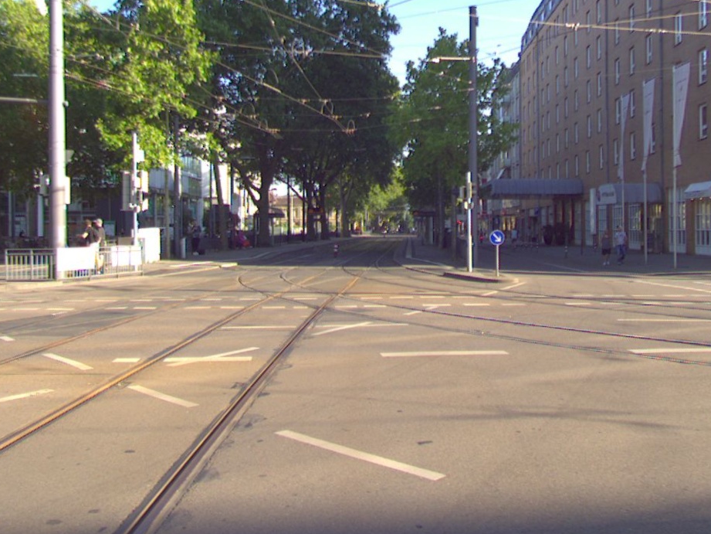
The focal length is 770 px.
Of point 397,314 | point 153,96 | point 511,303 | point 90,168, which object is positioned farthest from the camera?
point 90,168

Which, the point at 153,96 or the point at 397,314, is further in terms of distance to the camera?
the point at 153,96

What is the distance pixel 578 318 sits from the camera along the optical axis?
43.6 feet

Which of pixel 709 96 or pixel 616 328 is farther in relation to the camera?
pixel 709 96

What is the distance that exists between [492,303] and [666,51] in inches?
1294

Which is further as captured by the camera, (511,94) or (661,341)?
(511,94)

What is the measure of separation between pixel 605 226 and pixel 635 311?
45.4 metres

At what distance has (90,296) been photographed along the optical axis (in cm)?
2031

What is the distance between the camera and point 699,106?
3932 cm

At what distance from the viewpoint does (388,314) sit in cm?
1459

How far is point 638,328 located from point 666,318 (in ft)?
6.05

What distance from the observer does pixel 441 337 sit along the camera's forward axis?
36.7 ft

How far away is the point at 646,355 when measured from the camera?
30.9 ft

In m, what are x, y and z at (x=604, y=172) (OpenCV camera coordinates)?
(18.66, -6.84, 57.13)

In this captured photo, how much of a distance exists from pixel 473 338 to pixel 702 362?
3.19 m

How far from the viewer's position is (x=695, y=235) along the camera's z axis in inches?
1602

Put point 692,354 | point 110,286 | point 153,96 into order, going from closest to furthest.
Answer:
point 692,354 → point 110,286 → point 153,96

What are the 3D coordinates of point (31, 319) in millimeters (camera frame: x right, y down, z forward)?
(-6008, 929, 14396)

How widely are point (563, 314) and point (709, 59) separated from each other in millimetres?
29349

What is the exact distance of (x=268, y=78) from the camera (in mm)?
43453

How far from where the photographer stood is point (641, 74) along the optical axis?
48.0m

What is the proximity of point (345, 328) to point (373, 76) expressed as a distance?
4000 centimetres

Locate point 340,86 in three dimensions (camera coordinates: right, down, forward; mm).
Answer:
(-967, -11614, 50206)
